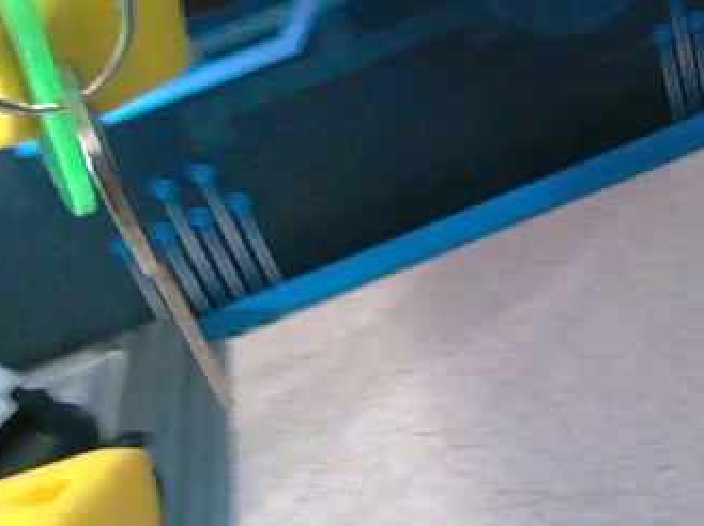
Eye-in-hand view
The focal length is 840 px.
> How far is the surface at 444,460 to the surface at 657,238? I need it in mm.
257 mm
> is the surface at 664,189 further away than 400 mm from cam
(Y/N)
Y
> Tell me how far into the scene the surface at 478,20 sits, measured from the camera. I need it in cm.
72.8 cm
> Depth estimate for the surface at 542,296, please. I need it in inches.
25.4 in
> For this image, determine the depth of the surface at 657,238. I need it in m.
0.650 m
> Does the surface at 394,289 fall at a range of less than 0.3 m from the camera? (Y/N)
N
